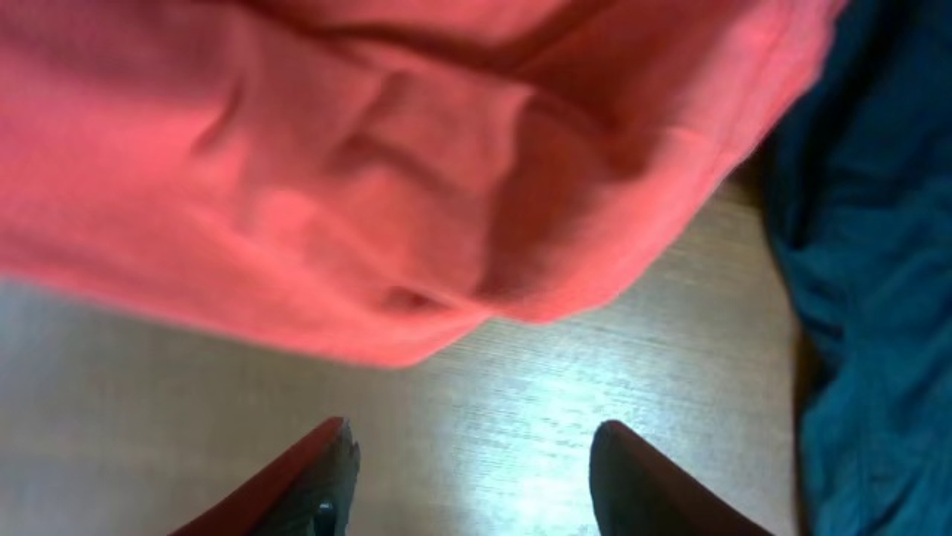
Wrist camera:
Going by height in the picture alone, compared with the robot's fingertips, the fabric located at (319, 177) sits higher.
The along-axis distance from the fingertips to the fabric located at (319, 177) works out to 11.0 cm.
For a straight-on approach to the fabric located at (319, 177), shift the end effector 5.9 cm left and 2.5 cm up.
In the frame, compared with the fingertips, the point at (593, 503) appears lower.
